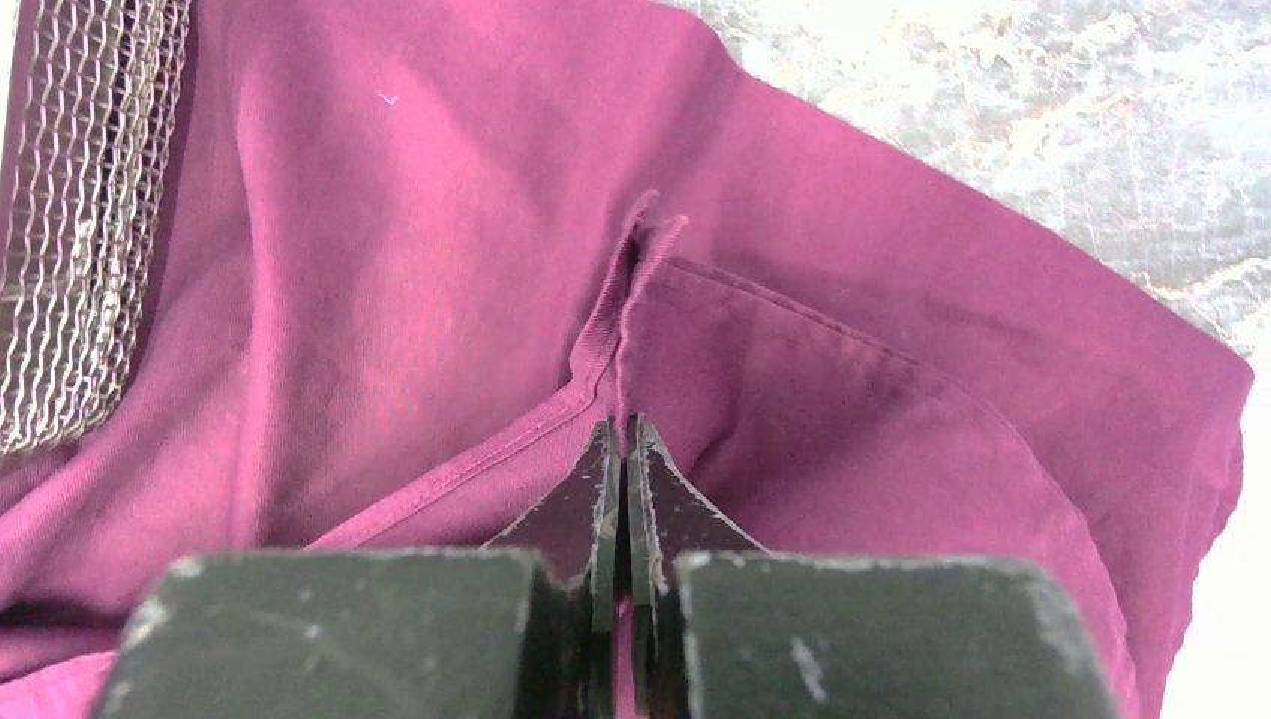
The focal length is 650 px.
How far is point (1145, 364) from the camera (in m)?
0.222
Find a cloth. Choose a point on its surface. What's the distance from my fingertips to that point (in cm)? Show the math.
Where the fingertips would meet: pixel (625, 434), depth ≈ 15.0 cm
Cloth: pixel (915, 388), depth ≈ 21.4 cm
Forward = object depth − fingertip depth = 21.4 − 15.0 = 6.4 cm
Right of the fingertips ≈ 9.5 cm
Down from the fingertips ≈ -0.8 cm
Distance = √(forward² + right² + down²) = √(6.4² + 9.5² + (-0.8)²) = 11.5 cm
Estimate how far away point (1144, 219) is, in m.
0.223
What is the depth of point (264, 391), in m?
0.204
